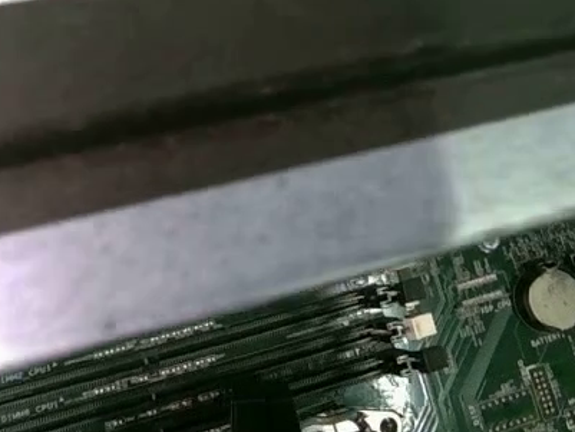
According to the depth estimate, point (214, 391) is 171mm from the camera.
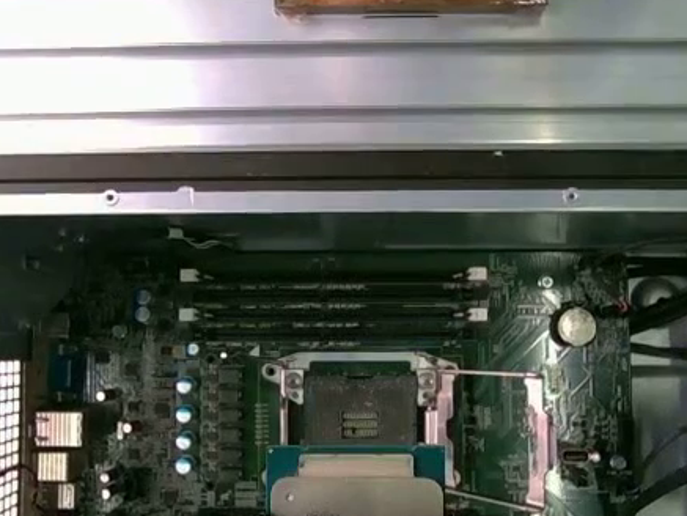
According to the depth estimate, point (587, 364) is 330mm from the camera.
